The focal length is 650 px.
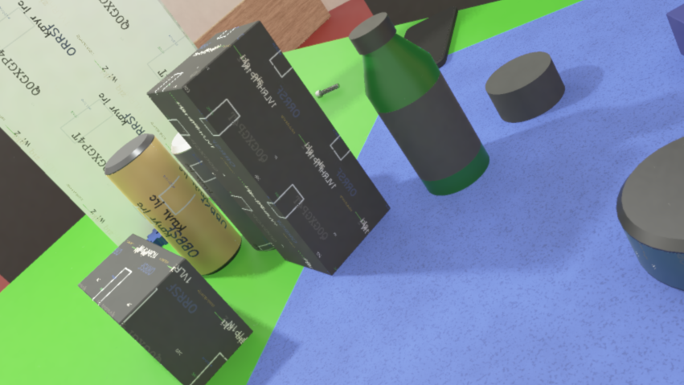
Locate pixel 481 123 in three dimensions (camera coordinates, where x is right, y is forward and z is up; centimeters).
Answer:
(11.4, 52.9, 5.6)

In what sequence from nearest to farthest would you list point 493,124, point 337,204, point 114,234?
point 337,204, point 493,124, point 114,234

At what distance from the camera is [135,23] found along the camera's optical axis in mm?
668

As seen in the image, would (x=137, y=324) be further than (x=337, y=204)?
No

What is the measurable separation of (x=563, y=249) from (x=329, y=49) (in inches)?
25.34

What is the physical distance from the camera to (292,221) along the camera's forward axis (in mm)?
456

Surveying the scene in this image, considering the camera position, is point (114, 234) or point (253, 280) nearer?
point (253, 280)

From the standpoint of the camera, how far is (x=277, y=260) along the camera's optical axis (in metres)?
0.55

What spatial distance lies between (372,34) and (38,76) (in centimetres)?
40.7

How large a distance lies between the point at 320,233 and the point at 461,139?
0.12 m

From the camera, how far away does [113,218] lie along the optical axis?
733mm

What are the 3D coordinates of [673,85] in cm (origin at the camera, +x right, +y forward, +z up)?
(21.7, 42.6, 7.0)

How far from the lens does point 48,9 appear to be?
642 mm

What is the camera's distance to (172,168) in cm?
55.5

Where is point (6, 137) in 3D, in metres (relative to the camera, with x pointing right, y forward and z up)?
(-0.977, 1.880, 0.159)

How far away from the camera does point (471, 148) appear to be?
463 mm

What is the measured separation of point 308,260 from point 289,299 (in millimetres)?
32

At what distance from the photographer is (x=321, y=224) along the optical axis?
0.47 meters

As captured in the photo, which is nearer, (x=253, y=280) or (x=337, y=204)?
(x=337, y=204)

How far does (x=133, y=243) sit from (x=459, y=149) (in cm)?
27.3

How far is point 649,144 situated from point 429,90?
0.14 m

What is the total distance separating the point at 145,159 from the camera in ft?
1.76

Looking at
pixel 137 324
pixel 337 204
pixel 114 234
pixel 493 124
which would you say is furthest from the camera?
pixel 114 234
